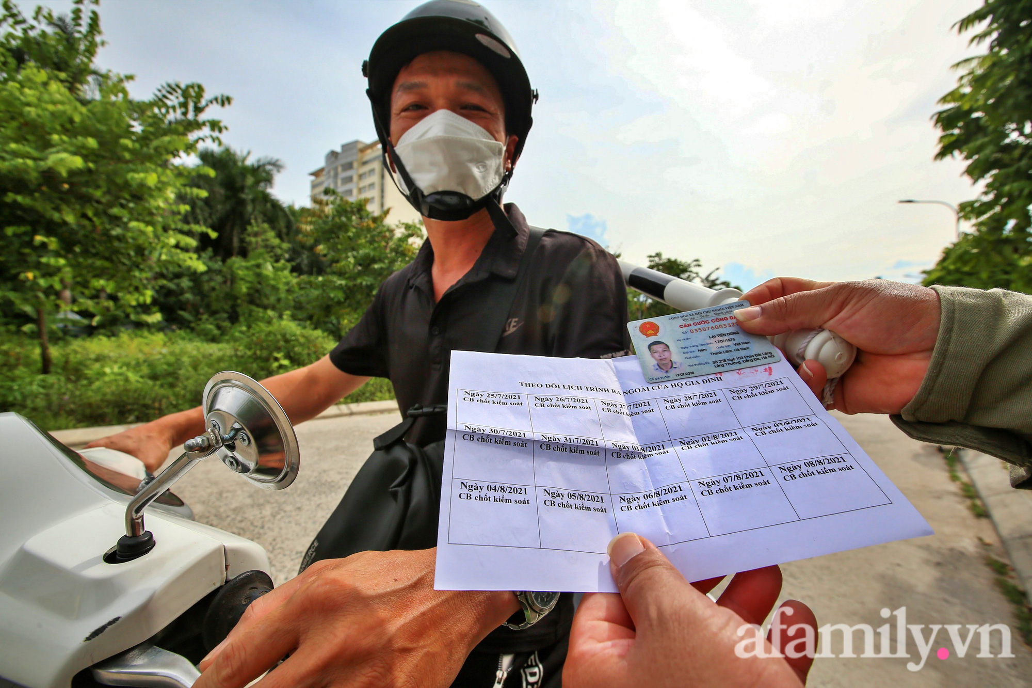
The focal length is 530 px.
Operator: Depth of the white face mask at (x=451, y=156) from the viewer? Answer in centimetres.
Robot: 74.0 centimetres or so.
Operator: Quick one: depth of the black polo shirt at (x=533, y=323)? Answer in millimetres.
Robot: Somewhere near 638 millimetres.
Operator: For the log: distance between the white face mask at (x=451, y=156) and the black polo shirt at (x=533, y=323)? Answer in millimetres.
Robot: 281 millimetres
